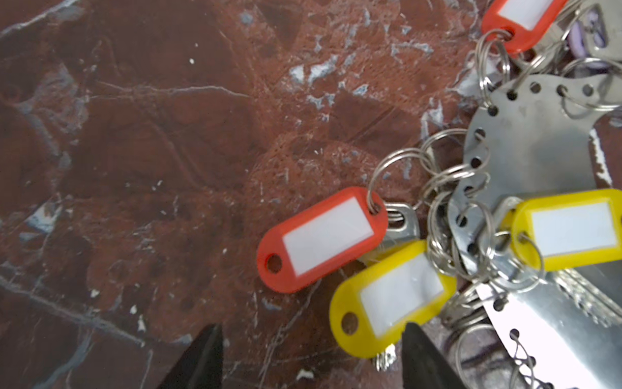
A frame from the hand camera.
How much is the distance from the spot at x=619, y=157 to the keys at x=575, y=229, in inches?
1.4

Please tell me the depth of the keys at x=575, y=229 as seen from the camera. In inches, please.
4.7

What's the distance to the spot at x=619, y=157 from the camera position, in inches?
5.0

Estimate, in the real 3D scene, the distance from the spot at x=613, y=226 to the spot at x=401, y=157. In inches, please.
2.9

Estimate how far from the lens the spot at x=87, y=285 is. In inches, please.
5.1

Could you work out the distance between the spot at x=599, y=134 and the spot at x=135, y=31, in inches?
7.3

